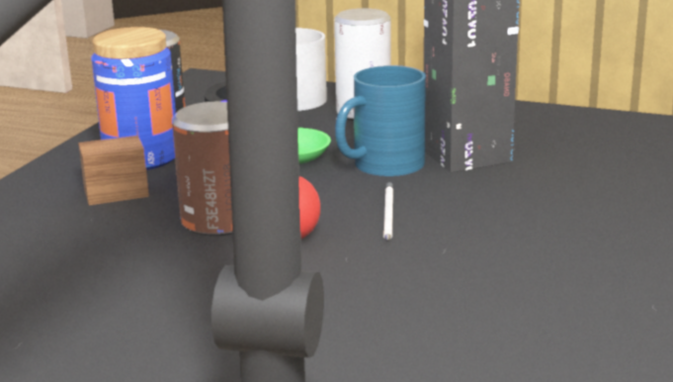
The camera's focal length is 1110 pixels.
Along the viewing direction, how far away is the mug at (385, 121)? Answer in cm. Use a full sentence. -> The z-distance from the camera to the mug at (385, 121) is 113.6 centimeters.
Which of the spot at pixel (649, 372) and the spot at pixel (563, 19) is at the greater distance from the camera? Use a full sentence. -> Between the spot at pixel (563, 19) and the spot at pixel (649, 372), the one that lies farther from the camera is the spot at pixel (563, 19).
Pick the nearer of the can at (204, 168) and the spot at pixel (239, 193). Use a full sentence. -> Comparing how far the can at (204, 168) and the spot at pixel (239, 193) are from the camera, the nearer is the spot at pixel (239, 193).
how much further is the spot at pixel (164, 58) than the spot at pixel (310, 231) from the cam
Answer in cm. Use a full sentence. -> Depth-wise, the spot at pixel (164, 58) exceeds the spot at pixel (310, 231) by 15.1 centimeters.
